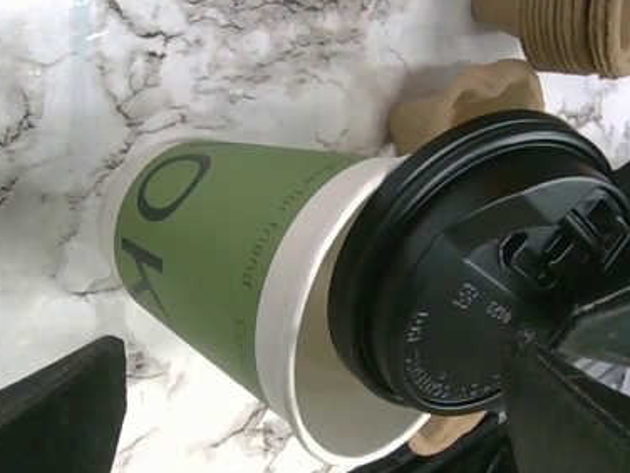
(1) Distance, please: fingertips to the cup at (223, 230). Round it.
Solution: Approximately 4 centimetres
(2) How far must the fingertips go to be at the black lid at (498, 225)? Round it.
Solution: Approximately 5 centimetres
